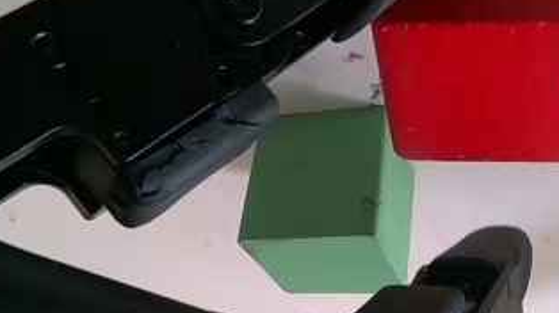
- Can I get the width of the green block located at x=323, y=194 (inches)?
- 2.3 in
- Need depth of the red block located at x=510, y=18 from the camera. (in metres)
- 0.127 m
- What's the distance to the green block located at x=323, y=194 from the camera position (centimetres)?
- 21.9 cm
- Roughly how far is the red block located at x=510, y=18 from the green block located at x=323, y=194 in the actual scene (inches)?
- 4.1 in
